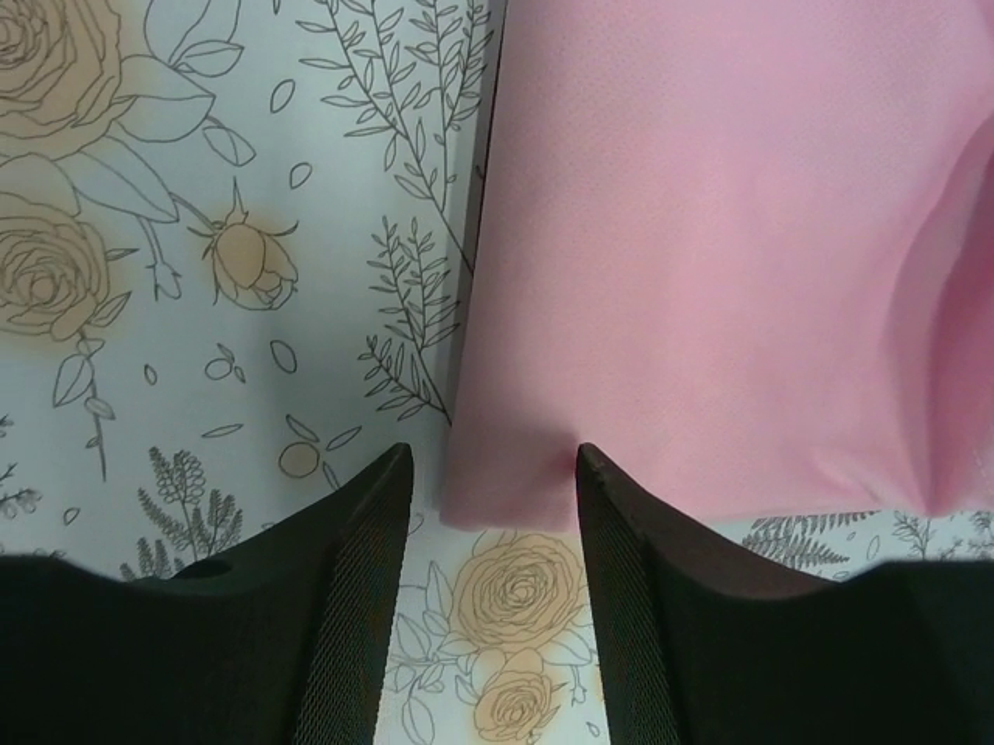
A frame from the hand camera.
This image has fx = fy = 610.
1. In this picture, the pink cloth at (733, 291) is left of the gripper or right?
Compared with the jaws, the pink cloth at (733, 291) is off to the right.
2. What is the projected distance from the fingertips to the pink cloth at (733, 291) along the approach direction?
Measured along the approach axis, the fingertips are short of the pink cloth at (733, 291) by 1.5 inches.
